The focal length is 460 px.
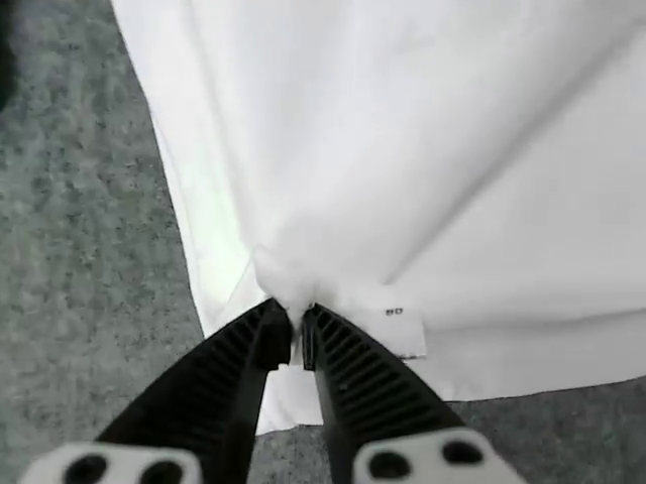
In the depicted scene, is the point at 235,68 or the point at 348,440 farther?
the point at 235,68

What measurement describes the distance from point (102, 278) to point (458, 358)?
11.8 centimetres

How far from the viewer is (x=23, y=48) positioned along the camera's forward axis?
14.0cm

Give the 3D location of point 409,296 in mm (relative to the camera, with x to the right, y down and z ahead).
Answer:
(29, 18, 138)

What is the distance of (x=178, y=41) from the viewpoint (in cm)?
13.1

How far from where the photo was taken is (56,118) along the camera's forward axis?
0.471 feet

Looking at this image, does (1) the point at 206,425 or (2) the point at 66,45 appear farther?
(2) the point at 66,45

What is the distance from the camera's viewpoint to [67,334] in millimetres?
156

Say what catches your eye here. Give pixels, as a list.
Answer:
- small sewn label (404, 338)

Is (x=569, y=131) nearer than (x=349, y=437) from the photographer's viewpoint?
No

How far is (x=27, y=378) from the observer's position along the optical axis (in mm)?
160

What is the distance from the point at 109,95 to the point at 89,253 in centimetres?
5.1

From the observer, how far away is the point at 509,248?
134mm

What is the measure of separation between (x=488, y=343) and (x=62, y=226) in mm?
141

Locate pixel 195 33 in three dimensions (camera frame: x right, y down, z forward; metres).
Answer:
(-0.033, -0.057, 0.130)

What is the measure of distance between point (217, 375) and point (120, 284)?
0.237 ft

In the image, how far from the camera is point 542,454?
160 mm

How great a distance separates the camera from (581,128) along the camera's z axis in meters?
0.128
